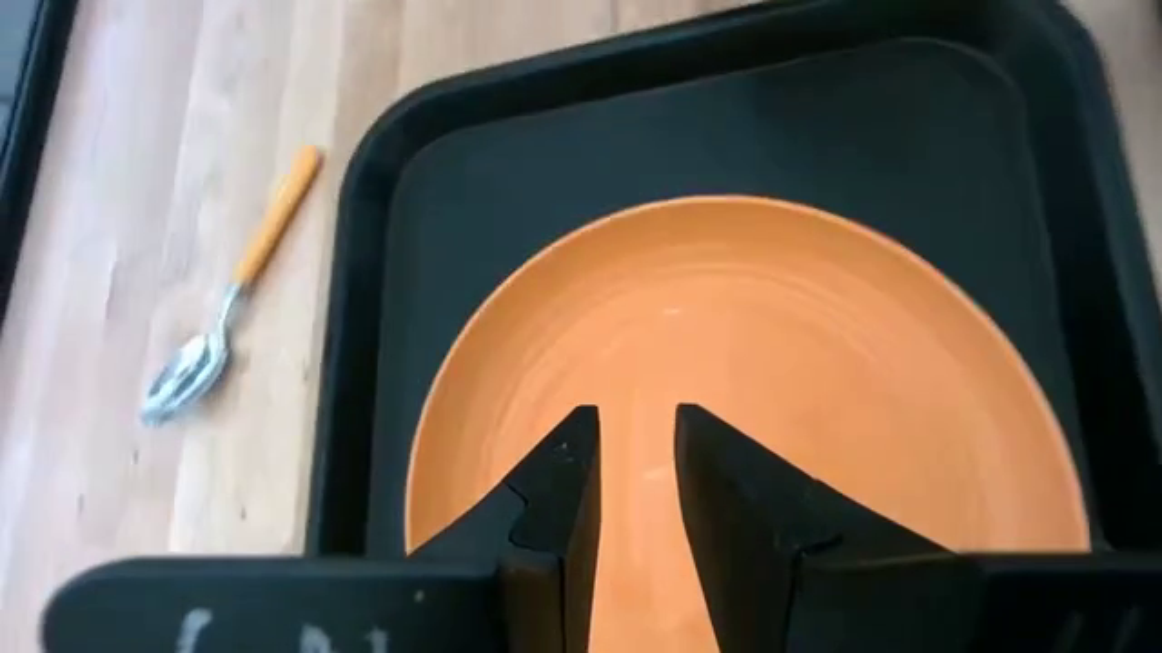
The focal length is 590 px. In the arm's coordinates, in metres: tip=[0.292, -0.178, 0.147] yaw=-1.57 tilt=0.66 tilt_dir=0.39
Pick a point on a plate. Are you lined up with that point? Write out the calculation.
Plate: at (736, 305)
Where the gripper would land if it went straight down: (712, 462)
Gap right in the picture ≈ 0.015 m
Gap up in the picture ≈ 0.067 m
Picture right, in the arm's axes = (cos(yaw), sin(yaw)) = (cos(-1.57), sin(-1.57)) = (0.001, -1.000)
Picture up, in the arm's axes = (-sin(yaw), cos(yaw)) = (1.000, 0.001)
Move = gap right × picture right + gap up × picture up = 0.015 × (0.001, -1.000) + 0.067 × (1.000, 0.001) = (0.067, -0.015) m
Goal = tip + move = (0.292, -0.178) + (0.067, -0.015) = (0.359, -0.193) m
Length of the move = √(0.067² + (-0.015)²) = 0.069 m
Lined up (within 0.02 m)? 0.069 ≥ 0.02, so no
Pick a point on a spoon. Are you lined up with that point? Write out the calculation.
Spoon: at (187, 378)
Where the gripper would land if it went straight down: (712, 462)
Gap right in the picture ≈ -0.302 m
Gap up in the picture ≈ 0.051 m
Picture right, in the arm's axes = (cos(yaw), sin(yaw)) = (cos(-1.57), sin(-1.57)) = (0.001, -1.000)
Picture up, in the arm's axes = (-sin(yaw), cos(yaw)) = (1.000, 0.001)
Move = gap right × picture right + gap up × picture up = -0.302 × (0.001, -1.000) + 0.051 × (1.000, 0.001) = (0.051, 0.302) m
Goal = tip + move = (0.292, -0.178) + (0.051, 0.302) = (0.343, 0.124) m
Length of the move = √(0.051² + 0.302²) = 0.306 m
Lined up (within 0.02 m)? 0.306 ≥ 0.02, so no
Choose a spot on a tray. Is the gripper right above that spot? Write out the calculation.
Tray: at (910, 115)
Where the gripper would land if it went straight down: (712, 462)
Gap right in the picture ≈ 0.096 m
Gap up in the picture ≈ 0.150 m
Picture right, in the arm's axes = (cos(yaw), sin(yaw)) = (cos(-1.57), sin(-1.57)) = (0.001, -1.000)
Picture up, in the arm's axes = (-sin(yaw), cos(yaw)) = (1.000, 0.001)
Move = gap right × picture right + gap up × picture up = 0.096 × (0.001, -1.000) + 0.150 × (1.000, 0.001) = (0.150, -0.096) m
Goal = tip + move = (0.292, -0.178) + (0.150, -0.096) = (0.442, -0.274) m
Length of the move = √(0.150² + (-0.096)²) = 0.178 m
Lined up (within 0.02 m)? 0.178 ≥ 0.02, so no
